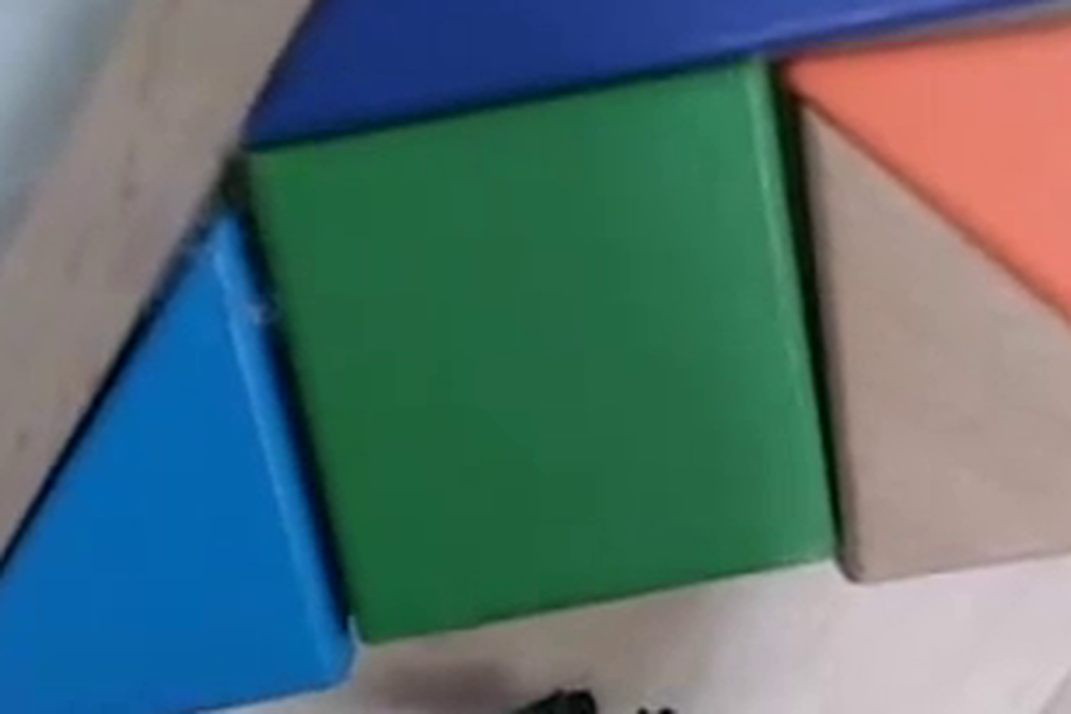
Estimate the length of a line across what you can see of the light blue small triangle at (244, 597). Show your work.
Physical size ≈ 2.5 cm
Opposite edges: (54, 483), (348, 660)
Size in pixels = sqrt((348 - 54)^2 + (660 - 483)^2) = 343 px
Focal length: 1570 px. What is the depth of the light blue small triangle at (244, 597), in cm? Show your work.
Distance = focal length * physical size / size in pixels = 1570 * 2.5 / 343 = 11.4 cm
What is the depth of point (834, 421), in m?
0.118
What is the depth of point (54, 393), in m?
0.114
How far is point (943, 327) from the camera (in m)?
0.115
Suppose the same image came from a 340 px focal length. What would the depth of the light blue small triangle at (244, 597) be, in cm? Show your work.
Distance = focal length * physical size / size in pixels = 340 * 2.5 / 343 = 2.5 cm
